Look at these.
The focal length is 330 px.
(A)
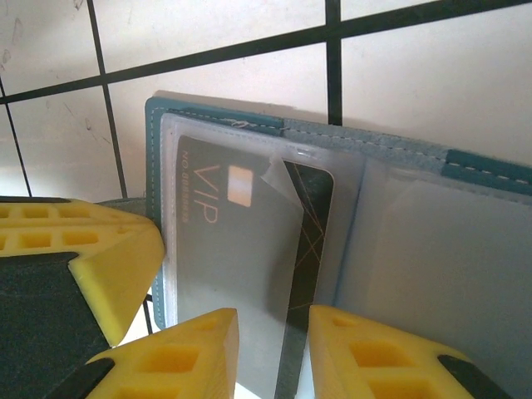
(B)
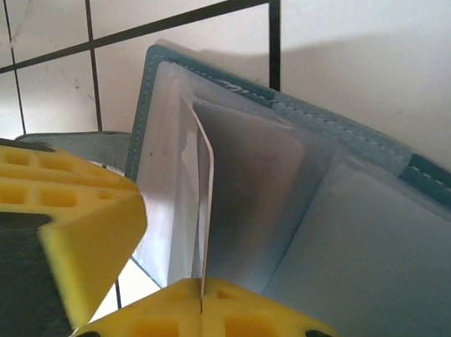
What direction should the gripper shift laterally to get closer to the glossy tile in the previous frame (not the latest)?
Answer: left
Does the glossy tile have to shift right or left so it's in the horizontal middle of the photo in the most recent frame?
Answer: right
